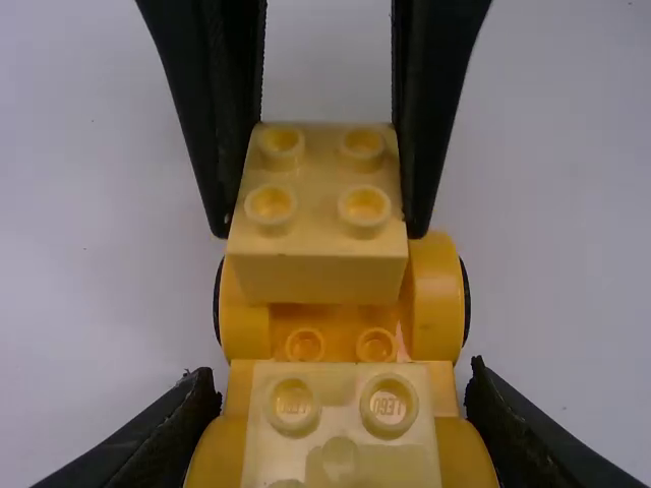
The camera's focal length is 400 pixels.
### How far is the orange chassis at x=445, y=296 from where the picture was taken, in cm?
9 cm

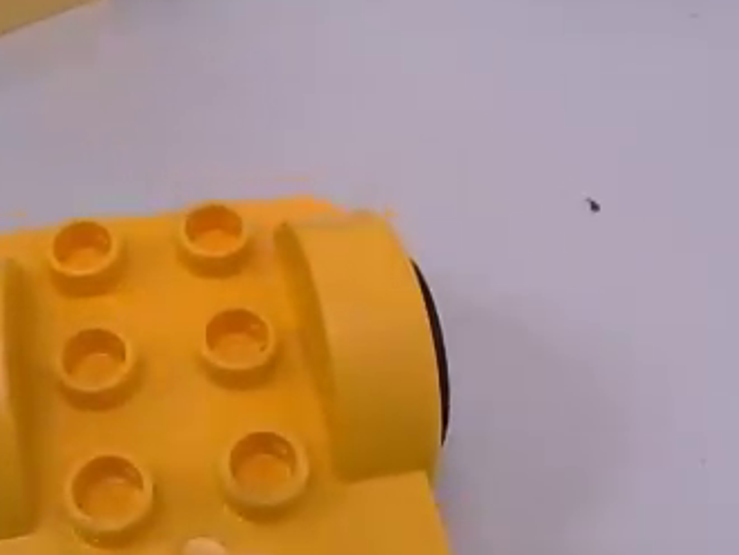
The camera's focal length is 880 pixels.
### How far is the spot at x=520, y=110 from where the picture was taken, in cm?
16 cm

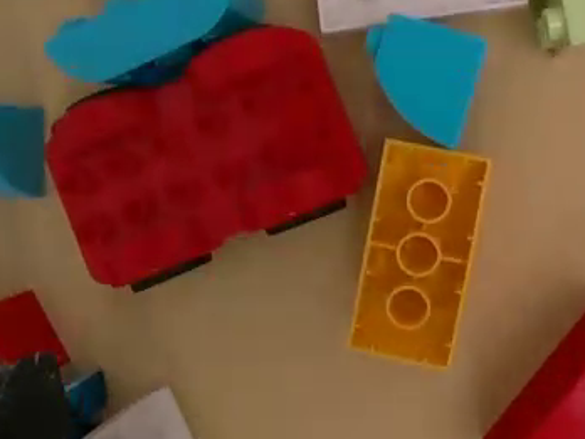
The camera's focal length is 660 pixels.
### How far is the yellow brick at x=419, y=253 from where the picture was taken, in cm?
20 cm

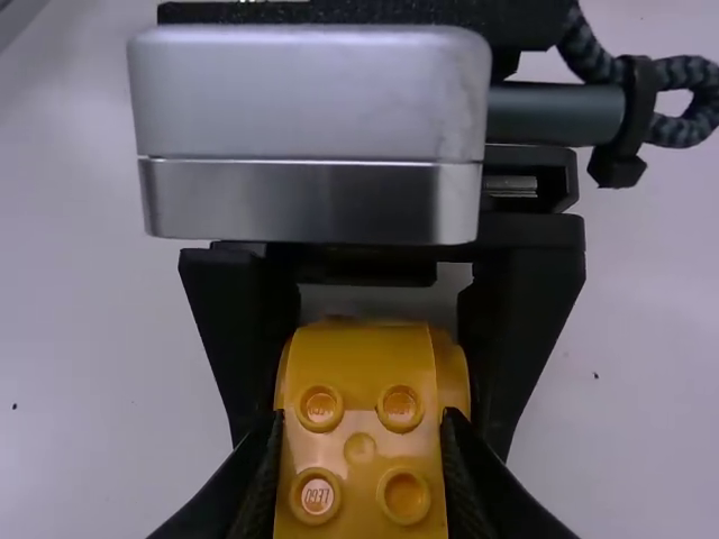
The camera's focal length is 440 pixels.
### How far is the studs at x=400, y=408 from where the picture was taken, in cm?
9 cm

